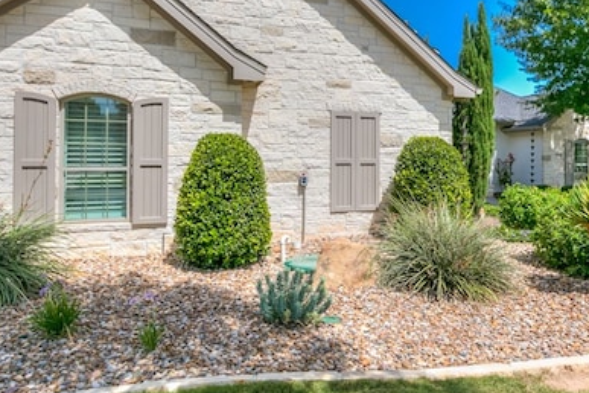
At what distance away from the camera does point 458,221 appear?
614 cm

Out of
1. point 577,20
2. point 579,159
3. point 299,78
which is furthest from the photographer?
point 579,159

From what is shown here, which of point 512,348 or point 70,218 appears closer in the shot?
point 512,348

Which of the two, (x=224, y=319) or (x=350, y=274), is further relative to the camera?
(x=350, y=274)

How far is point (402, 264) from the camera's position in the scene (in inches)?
227

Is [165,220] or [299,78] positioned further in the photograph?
[299,78]

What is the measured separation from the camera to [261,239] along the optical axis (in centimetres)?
714

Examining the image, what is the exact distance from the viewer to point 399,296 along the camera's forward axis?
549cm

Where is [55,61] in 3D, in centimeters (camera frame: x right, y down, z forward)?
(-363, -209, 691)

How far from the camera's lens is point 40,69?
688 centimetres

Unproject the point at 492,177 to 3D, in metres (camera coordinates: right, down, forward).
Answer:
(8.81, -0.87, 18.99)

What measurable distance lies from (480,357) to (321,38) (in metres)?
7.01

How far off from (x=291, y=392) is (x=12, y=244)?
13.4 feet

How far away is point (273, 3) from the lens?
350 inches

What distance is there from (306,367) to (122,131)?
16.8 feet

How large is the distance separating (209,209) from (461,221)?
375cm

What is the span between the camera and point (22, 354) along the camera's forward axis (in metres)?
4.16

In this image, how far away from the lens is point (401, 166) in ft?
30.4

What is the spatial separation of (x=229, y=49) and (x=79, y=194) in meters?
3.30

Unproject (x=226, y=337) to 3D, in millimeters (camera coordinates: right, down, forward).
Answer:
(-632, 1314, 4459)

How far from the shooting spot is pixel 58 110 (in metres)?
7.03

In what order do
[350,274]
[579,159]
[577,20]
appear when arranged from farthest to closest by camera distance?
[579,159] > [577,20] > [350,274]

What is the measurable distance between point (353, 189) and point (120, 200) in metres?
4.51
